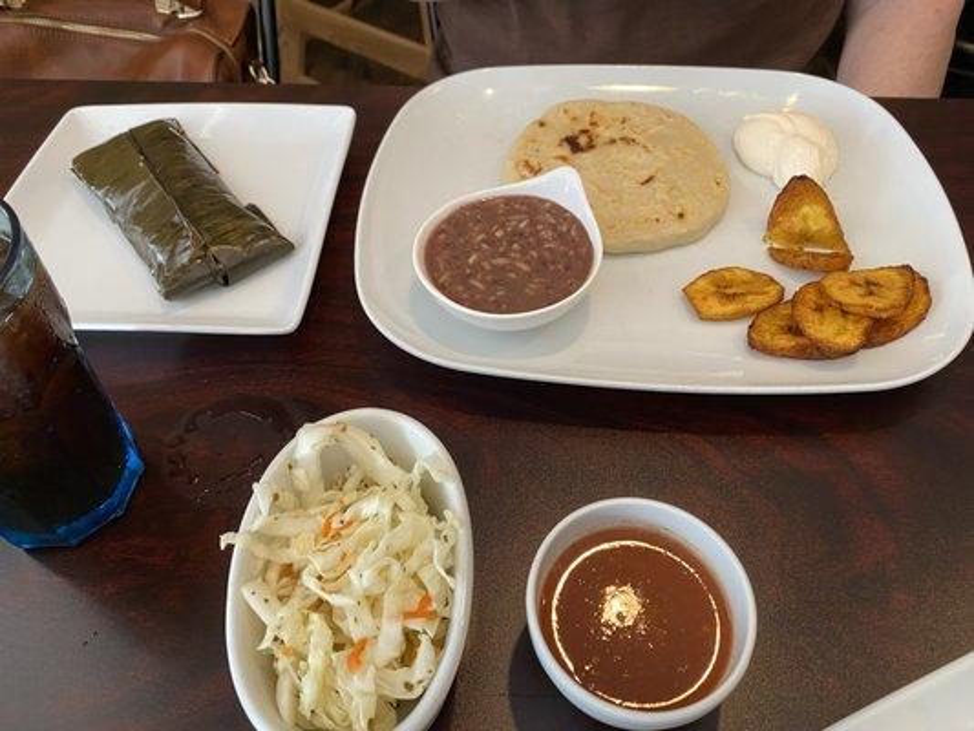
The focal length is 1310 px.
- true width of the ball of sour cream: 6.3 cm
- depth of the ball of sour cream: 78.4 cm
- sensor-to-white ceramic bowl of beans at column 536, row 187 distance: 74.9 cm
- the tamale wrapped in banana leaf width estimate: 6.7 cm
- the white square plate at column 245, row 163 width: 18.5 cm
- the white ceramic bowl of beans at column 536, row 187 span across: 10.2 cm
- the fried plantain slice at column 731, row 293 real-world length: 5.3 cm
